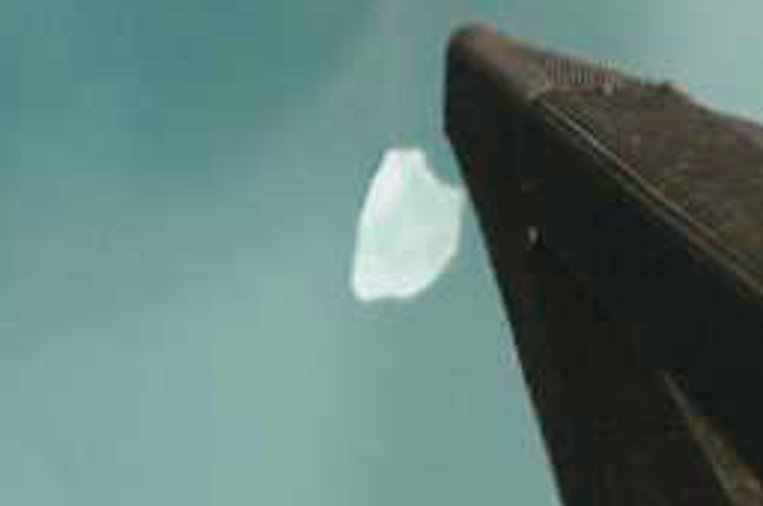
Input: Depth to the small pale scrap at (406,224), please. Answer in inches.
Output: about 9.1 inches
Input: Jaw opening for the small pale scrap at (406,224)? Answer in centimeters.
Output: about 1.2 centimeters
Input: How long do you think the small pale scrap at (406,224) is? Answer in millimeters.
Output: about 19 millimeters
